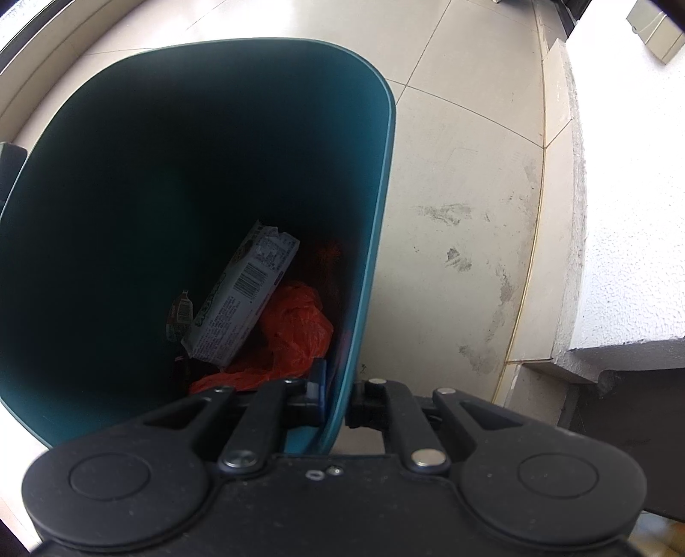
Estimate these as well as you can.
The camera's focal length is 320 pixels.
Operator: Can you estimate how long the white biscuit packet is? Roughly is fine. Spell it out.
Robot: fifteen centimetres
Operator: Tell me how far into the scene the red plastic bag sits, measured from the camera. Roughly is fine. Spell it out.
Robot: thirty-one centimetres
